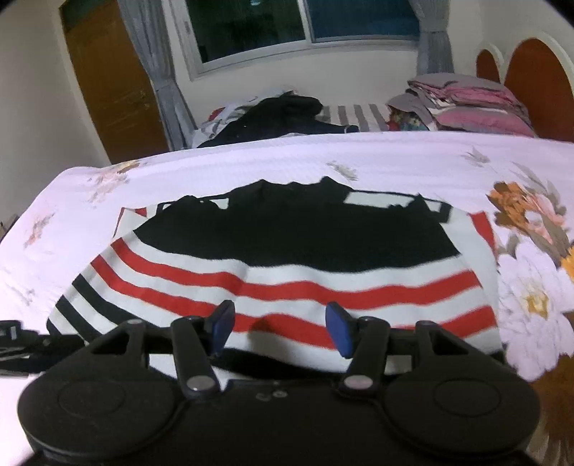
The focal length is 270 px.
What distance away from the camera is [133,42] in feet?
4.136

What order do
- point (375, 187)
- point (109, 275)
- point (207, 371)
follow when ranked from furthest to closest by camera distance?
point (375, 187), point (109, 275), point (207, 371)

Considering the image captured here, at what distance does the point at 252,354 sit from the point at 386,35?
75.37 inches

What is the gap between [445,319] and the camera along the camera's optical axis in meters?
0.158

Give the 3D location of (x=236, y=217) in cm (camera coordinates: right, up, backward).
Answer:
(-5.5, 3.2, -31.9)

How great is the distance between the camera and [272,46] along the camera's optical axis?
1428 mm

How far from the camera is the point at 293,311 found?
18.7cm

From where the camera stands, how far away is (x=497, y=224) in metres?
0.227

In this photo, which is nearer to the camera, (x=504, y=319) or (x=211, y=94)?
(x=504, y=319)

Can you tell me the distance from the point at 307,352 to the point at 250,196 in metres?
0.232

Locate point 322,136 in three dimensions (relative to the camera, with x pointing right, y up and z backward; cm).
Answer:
(7.5, 19.6, -45.8)

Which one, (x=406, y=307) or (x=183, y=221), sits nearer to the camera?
(x=406, y=307)

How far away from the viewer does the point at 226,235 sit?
28.7 centimetres

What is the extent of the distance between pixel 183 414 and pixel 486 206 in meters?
0.347

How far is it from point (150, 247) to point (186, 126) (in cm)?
179.7

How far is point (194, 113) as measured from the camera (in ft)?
5.845

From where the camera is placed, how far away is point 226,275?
22.7 cm

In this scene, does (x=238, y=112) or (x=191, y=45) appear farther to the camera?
(x=191, y=45)

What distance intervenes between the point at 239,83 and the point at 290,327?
73.53 inches

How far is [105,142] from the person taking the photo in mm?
2009

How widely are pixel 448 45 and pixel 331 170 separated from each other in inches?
65.83

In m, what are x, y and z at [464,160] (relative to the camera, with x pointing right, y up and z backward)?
(0.281, 0.128, -0.325)

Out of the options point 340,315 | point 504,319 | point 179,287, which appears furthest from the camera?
point 179,287
